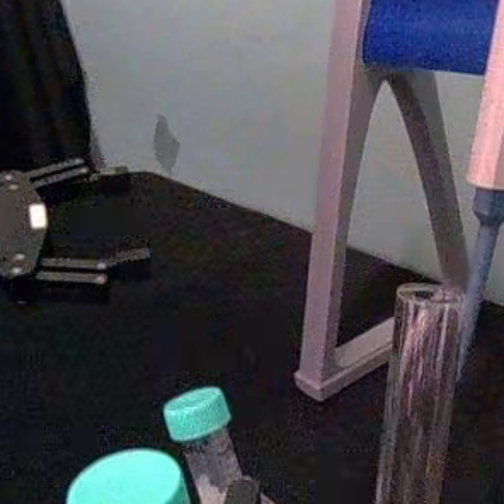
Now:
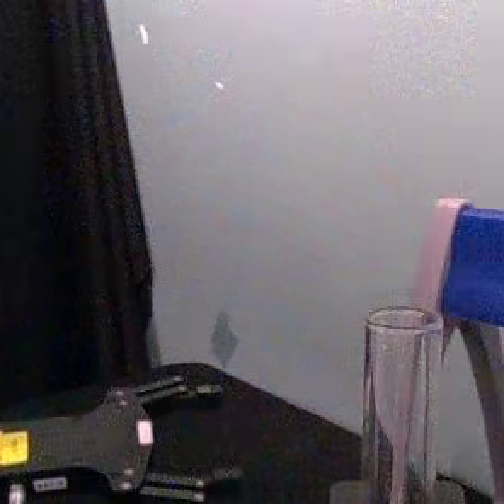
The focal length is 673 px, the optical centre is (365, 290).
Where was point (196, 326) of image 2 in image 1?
[136, 135]
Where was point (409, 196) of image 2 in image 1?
out of view
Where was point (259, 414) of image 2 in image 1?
[204, 217]
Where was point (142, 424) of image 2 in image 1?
[34, 208]
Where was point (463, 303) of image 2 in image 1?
[387, 45]
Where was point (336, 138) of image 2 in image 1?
out of view
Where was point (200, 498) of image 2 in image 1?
[101, 280]
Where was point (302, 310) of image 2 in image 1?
[239, 100]
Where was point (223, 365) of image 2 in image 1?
[168, 172]
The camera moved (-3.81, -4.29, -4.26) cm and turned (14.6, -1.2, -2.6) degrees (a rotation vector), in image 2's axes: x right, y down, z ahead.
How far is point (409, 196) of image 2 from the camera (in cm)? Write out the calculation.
In image 1: out of view, so can't triangulate
Depth by eye ≈ 60.3 cm
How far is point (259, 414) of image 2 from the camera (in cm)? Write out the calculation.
In image 1: (204, 217)
Lens distortion: small
Without the rotation = (204, 217) rotated by (-14.6, 1.2, 2.6) degrees = (218, 382)
Disparity in x = 218 - 259 = -41 px
Pixels from centre = 218 - 365 = -147 px
Depth = (focal length * move right - pixels from centre * move ahead) / disparity = (673 * (-3.81) - (-147) * (-4.26)) / (-41) = (-2564.13 - 626.22) / (-41) = -3190.35 / (-41) = 77.8 cm
